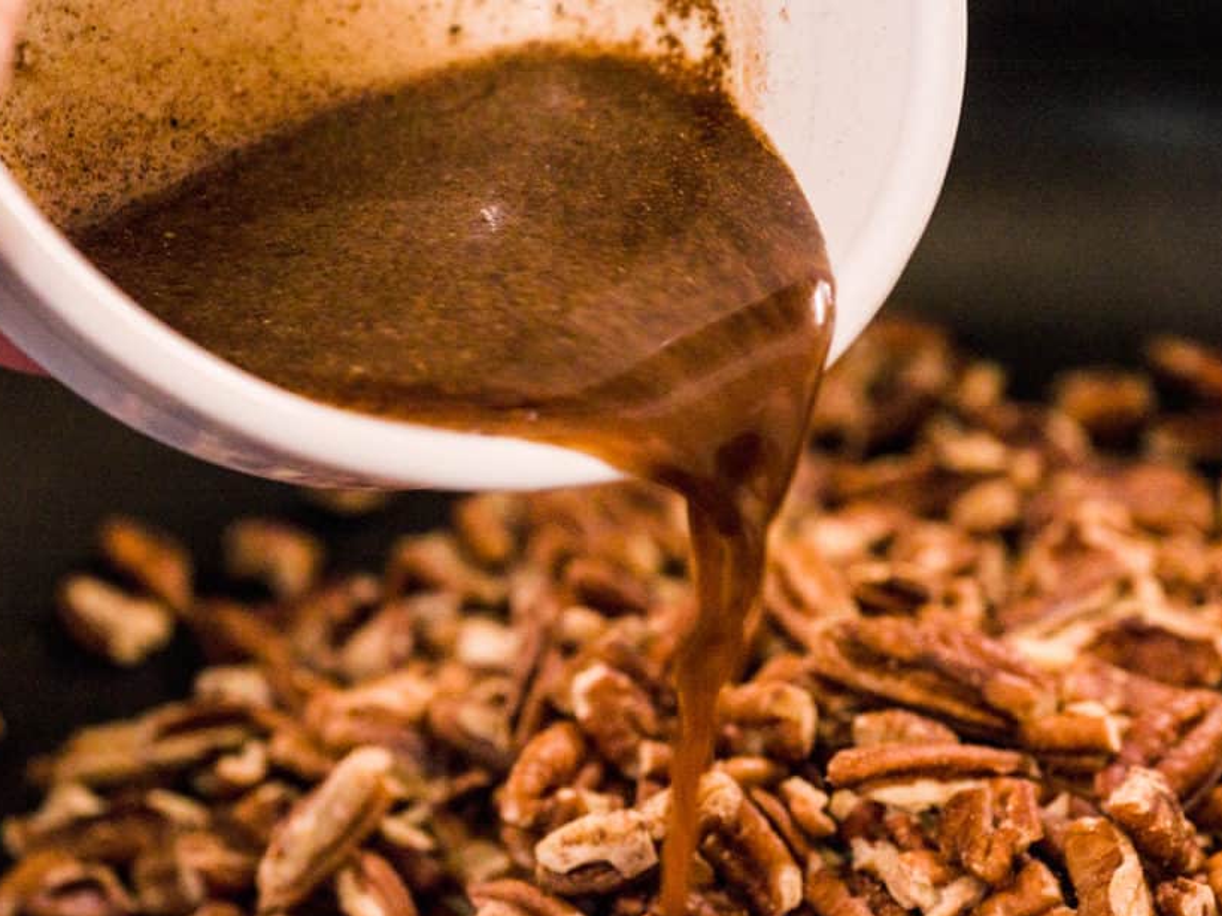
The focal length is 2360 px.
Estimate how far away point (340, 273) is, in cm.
20.9
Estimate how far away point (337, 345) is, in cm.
20.2
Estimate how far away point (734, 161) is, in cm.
22.0
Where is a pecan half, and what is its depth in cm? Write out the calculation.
Position in the image: (324, 828)
Opposite edges: (258, 907), (388, 752)
Span in the image = √((388 - 258)² + (907 - 752)²) = 202 px
True span ≈ 2.1 cm
Distance from the camera = focal length · true span / span in the image = 2360 · 2.1 / 202 = 24.5 cm
